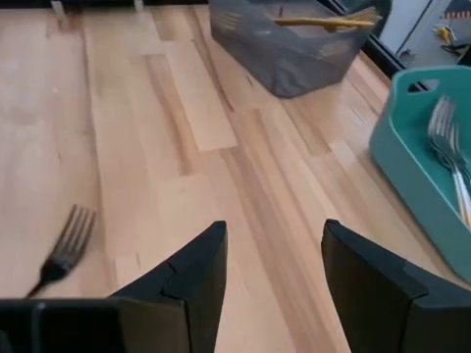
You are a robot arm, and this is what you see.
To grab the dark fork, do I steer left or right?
left
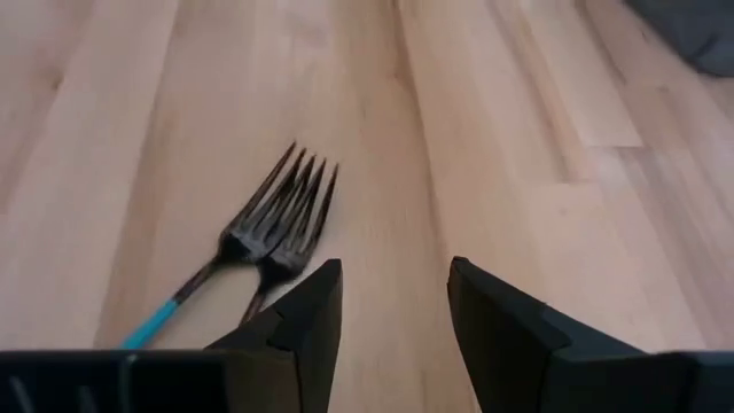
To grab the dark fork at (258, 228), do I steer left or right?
left
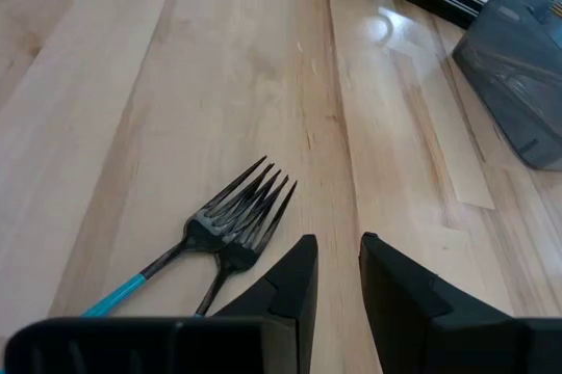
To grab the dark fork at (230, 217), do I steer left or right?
left
